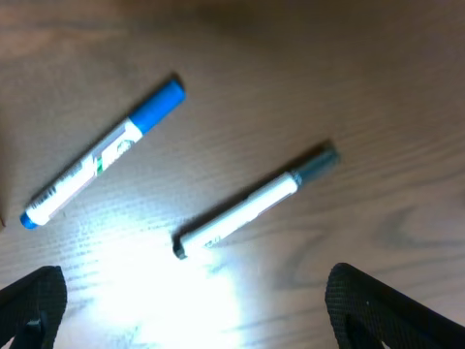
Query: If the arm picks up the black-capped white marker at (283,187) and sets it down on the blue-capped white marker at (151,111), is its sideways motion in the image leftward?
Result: yes
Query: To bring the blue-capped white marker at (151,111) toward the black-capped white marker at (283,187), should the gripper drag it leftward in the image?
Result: no
